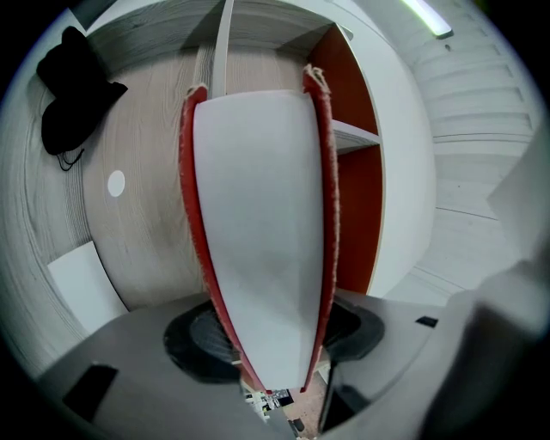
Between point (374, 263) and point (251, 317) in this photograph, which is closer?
point (251, 317)

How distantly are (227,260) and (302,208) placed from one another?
3.9 cm

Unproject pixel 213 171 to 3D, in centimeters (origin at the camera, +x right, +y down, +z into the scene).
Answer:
(-2.3, -1.9, 4.5)

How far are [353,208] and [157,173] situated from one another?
34.5 centimetres

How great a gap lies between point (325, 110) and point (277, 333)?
0.12 m

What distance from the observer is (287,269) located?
57mm

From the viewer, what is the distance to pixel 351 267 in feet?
0.79

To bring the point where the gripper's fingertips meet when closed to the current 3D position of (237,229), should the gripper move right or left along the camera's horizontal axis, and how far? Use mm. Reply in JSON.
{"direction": "left", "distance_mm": 23}

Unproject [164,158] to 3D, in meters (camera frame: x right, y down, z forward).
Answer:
(-0.176, -0.100, 0.159)

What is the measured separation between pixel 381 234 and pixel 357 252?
61 mm

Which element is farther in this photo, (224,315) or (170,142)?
(170,142)

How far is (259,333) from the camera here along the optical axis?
0.06 meters

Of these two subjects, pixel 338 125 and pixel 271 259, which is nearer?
pixel 271 259

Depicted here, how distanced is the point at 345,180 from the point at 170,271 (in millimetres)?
370

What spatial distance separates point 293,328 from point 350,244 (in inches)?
8.88

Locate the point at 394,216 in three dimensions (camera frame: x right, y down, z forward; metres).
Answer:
(0.494, -0.014, 0.417)

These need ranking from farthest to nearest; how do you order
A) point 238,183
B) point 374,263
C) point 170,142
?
point 374,263 → point 170,142 → point 238,183

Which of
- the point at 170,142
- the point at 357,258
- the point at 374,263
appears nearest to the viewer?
the point at 170,142

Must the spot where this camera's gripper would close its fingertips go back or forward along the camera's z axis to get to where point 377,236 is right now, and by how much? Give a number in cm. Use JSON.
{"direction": "forward", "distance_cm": 7.2}

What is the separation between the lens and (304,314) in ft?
0.20

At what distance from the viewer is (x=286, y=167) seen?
4.9 cm

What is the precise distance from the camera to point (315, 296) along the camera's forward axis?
61 mm

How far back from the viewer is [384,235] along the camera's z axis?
40.8 centimetres

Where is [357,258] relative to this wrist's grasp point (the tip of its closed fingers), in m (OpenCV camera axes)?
(0.155, 0.021, 0.115)

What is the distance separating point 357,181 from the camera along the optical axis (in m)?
0.20

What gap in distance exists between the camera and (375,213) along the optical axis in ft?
0.59

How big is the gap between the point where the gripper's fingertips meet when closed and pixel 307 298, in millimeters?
52
